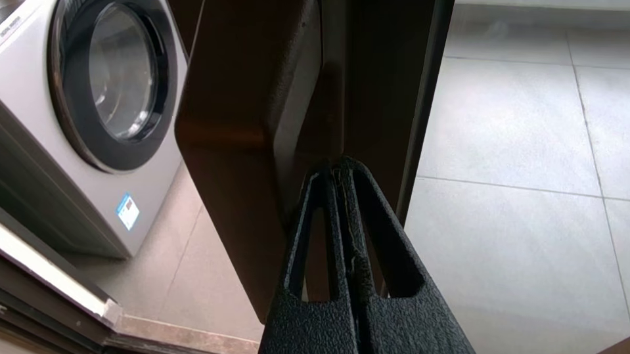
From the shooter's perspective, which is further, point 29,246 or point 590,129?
point 590,129

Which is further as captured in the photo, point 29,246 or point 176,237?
point 176,237

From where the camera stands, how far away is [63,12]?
2.518 feet

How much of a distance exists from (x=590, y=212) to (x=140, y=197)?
1266 mm

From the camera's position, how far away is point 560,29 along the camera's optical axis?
5.142 ft

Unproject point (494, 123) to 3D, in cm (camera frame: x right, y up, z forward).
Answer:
(58.4, 17.5, 139.6)

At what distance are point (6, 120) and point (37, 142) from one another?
0.068 metres

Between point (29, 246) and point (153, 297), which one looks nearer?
point (29, 246)

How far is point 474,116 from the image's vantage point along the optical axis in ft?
4.646

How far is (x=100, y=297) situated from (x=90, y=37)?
25.85 inches

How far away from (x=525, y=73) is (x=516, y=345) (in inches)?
36.59

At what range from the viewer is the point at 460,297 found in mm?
1091

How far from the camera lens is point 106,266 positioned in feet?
4.081

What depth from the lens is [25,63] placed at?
73.4 centimetres

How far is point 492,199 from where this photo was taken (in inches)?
48.89

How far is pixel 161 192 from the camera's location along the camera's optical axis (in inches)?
49.51

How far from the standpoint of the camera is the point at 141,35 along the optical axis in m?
1.061

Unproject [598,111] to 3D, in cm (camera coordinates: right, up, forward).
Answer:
(90.6, 20.7, 137.2)

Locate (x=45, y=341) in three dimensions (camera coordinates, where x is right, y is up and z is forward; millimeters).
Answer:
(-580, -354, 874)

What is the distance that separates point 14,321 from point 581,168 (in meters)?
1.492

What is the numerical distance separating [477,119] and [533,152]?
19.9 cm
